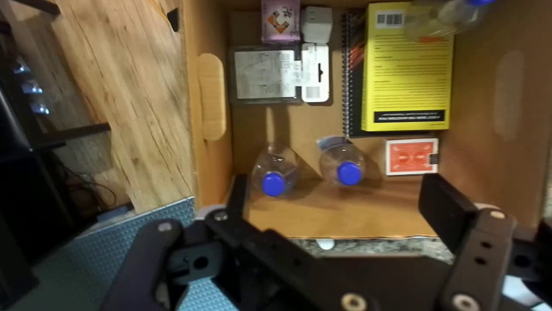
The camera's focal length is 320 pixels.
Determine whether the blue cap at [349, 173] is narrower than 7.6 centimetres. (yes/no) Yes
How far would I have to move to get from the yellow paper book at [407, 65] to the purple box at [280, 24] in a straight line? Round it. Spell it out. Twenty-two centimetres
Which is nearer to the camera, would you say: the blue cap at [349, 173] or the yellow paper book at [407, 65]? The blue cap
